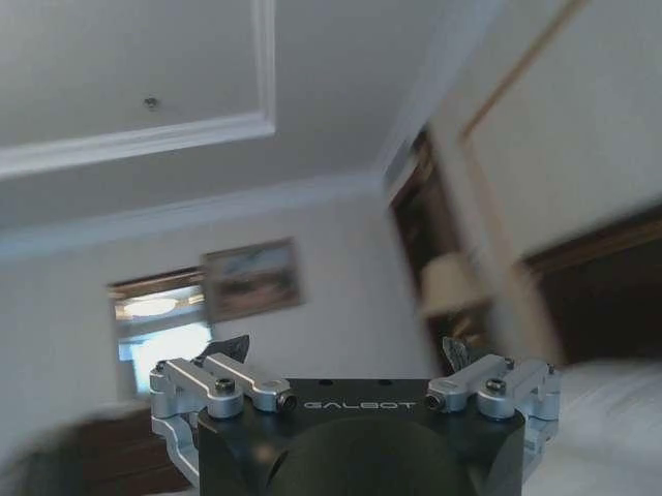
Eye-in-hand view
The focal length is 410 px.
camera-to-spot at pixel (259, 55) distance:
2.24 m
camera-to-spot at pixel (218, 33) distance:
2.04 m
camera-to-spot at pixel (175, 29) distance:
1.96 m
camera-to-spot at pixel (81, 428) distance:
2.67 m
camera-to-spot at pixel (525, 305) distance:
2.06 m
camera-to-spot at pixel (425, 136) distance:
2.75 m
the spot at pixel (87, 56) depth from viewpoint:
1.98 m
